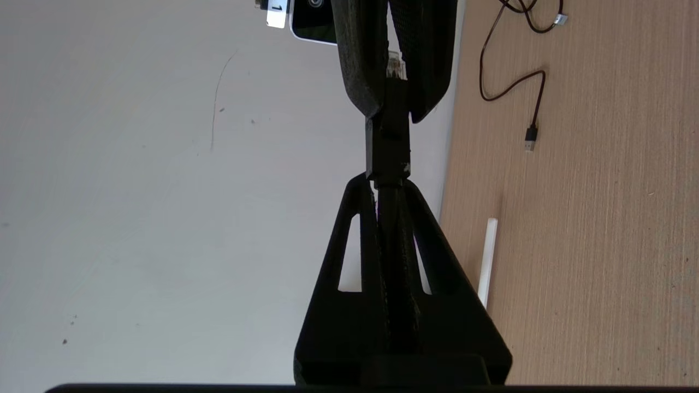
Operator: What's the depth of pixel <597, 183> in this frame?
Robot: 33.3 centimeters
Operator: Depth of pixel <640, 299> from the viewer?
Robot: 28.2 centimeters
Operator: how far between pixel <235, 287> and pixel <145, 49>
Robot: 35.5 centimeters
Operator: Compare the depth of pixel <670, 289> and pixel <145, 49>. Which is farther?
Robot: pixel <145, 49>
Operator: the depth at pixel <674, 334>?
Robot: 25.8 centimeters
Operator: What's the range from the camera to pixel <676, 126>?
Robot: 28.1 centimeters
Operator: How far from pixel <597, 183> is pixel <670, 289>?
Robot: 10.8 centimeters
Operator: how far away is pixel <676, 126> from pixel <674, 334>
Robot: 16.1 centimeters
